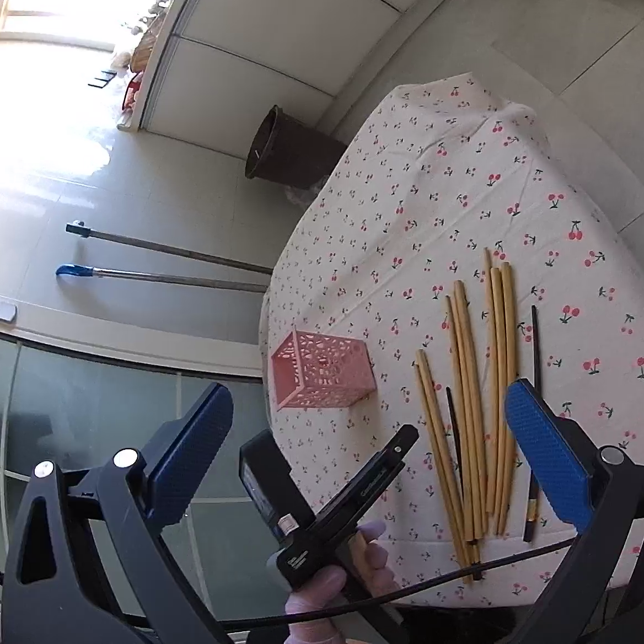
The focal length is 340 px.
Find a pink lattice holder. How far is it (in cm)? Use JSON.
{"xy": [315, 371], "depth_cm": 35.4}
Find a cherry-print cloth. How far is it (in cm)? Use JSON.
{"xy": [447, 172], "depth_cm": 36.0}
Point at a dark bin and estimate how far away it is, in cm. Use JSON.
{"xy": [288, 152], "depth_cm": 96.1}
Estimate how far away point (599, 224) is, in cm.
22.4
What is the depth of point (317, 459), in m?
0.47
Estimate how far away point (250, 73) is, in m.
0.93
